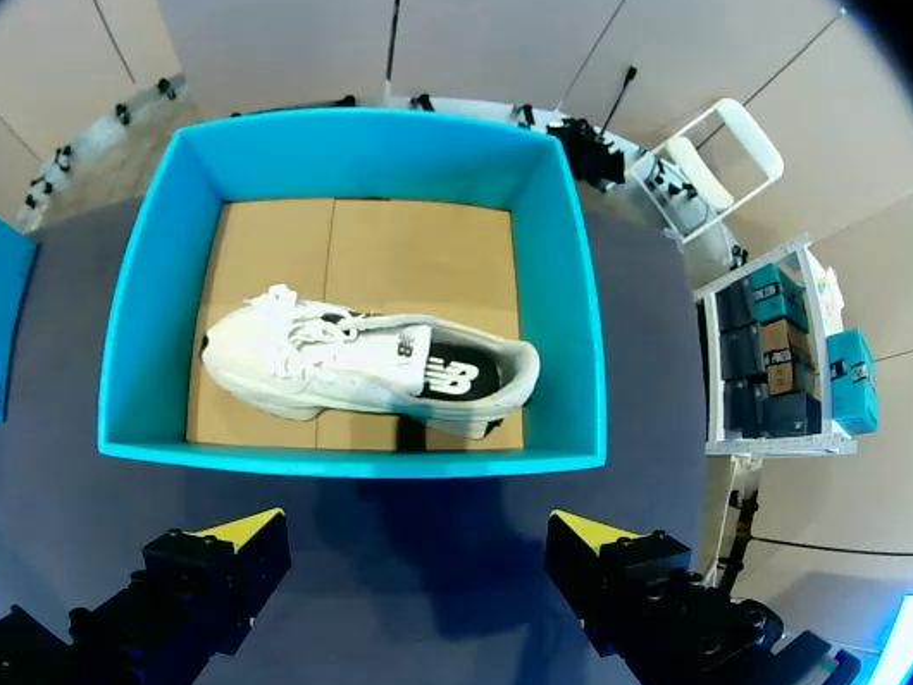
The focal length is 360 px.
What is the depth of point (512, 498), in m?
0.360
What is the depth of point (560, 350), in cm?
29.7
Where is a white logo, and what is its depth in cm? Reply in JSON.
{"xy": [450, 379], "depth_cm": 32.0}
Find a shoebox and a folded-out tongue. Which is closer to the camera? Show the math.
Shoebox: at (312, 167), depth ≈ 32.0 cm
Folded-out tongue: at (391, 357), depth ≈ 25.7 cm
Depths: 25.7 < 32.0
Answer: folded-out tongue
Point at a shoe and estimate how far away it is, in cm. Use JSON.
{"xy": [293, 357], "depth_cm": 26.4}
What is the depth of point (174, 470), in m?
0.318
